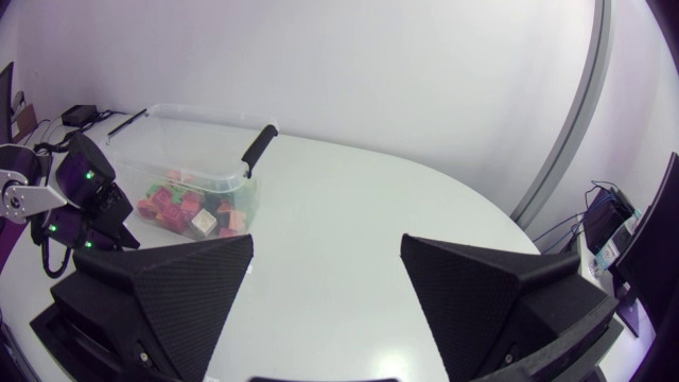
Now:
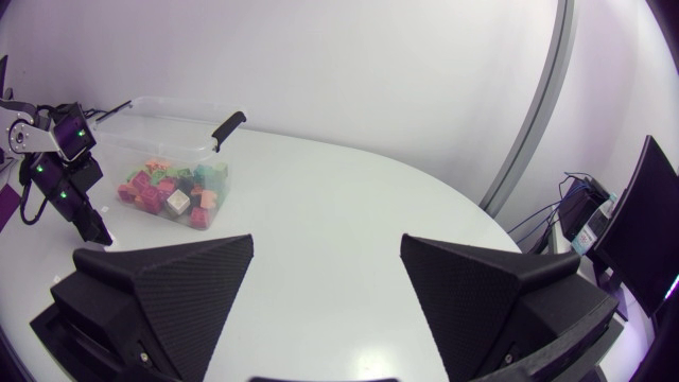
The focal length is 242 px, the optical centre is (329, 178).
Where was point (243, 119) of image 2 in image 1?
[274, 133]
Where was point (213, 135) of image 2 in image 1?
[243, 158]
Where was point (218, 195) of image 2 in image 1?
[247, 214]
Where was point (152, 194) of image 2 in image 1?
[174, 214]
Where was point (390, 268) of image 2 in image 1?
hidden
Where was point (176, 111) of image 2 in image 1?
[198, 120]
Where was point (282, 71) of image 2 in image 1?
[312, 72]
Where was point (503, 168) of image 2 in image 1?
[537, 179]
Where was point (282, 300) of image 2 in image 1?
[319, 329]
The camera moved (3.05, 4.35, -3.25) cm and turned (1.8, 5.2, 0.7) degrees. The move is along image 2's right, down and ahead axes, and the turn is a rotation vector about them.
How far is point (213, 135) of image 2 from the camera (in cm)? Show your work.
In image 1: (243, 158)
Lens distortion: too large to triangulate
Estimated depth ~ 29.9 cm
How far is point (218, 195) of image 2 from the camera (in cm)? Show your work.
In image 1: (247, 214)
Lens distortion: too large to triangulate
Estimated depth ~ 40.0 cm
